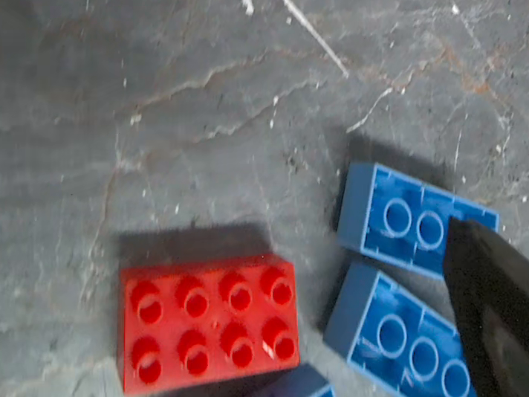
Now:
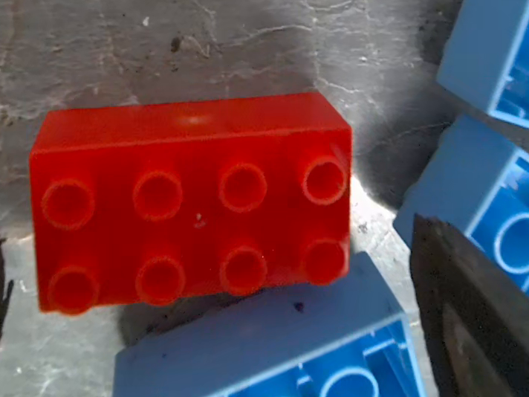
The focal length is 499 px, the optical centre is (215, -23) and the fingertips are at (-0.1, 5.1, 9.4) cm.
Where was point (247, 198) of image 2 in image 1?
[242, 305]
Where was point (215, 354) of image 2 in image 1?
out of view
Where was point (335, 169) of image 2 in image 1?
[286, 286]
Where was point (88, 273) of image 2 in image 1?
[158, 358]
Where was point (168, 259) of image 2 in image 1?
[201, 347]
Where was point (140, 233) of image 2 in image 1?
[186, 330]
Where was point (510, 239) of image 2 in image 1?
[384, 333]
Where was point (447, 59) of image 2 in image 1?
[340, 227]
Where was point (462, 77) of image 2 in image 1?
[347, 235]
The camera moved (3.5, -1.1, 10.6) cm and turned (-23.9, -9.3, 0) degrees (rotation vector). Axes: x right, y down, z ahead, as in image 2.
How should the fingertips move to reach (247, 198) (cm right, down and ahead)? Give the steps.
Same point in image 1: (242, 305)
Lens distortion: small, but non-square pixels can throw off triangulation
Depth by eye ≈ 9.6 cm
Right of the camera ≈ 0.6 cm
Down from the camera ≈ 4.0 cm
Offset = (right, down, depth) - fingertips = (0.6, 4.0, 9.6) - (-0.1, 5.1, 9.4) = (0.7, -1.1, 0.2) cm
Between the fingers? maybe
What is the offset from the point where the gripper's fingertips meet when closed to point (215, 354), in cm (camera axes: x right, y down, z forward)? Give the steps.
Same point in image 1: out of view, so can't triangulate
Depth by eye ≈ 10.7 cm
Right of the camera ≈ 0.0 cm
Down from the camera ≈ 7.6 cm
Offset = (right, down, depth) - fingertips = (0.0, 7.6, 10.7) - (-0.1, 5.1, 9.4) = (0.1, 2.5, 1.3) cm
Between the fingers? no
